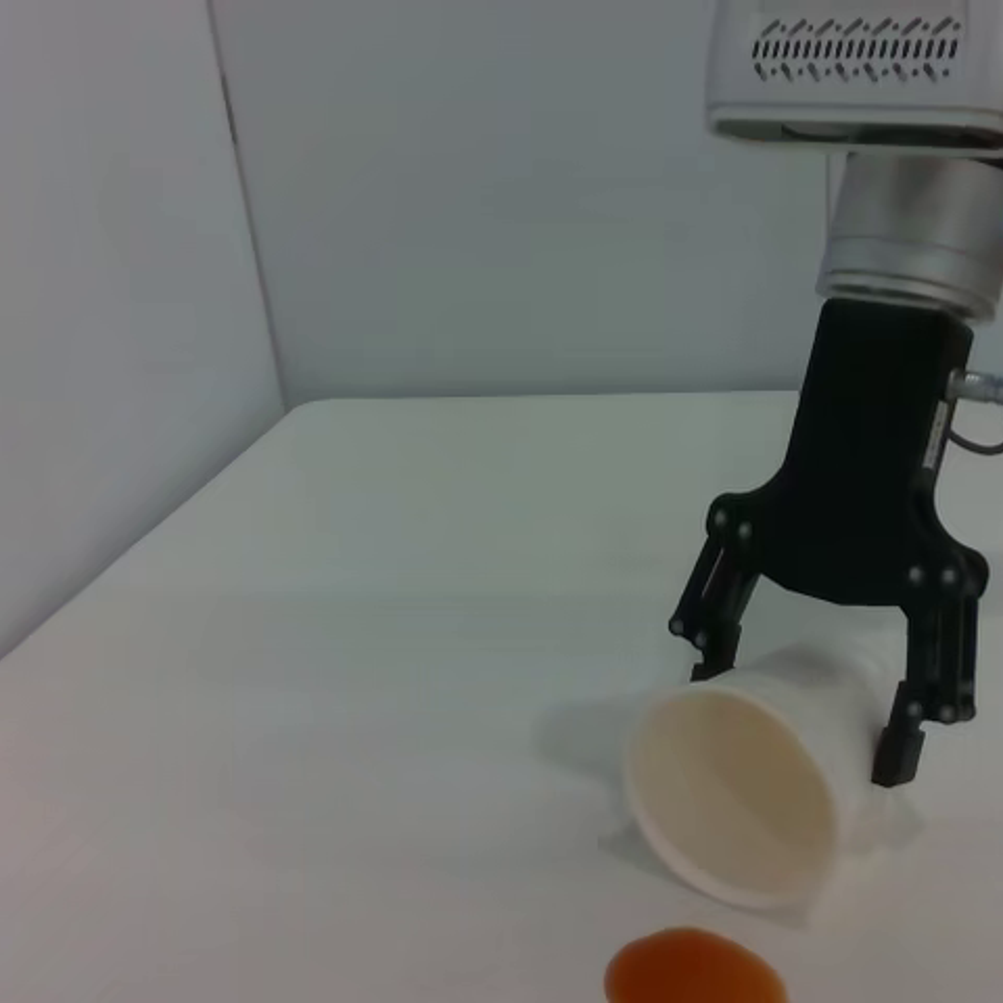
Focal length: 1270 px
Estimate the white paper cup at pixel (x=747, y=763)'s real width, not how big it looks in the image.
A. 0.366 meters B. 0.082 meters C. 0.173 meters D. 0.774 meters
B. 0.082 meters
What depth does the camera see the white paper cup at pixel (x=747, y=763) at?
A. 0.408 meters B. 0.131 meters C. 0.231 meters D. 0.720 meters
A. 0.408 meters
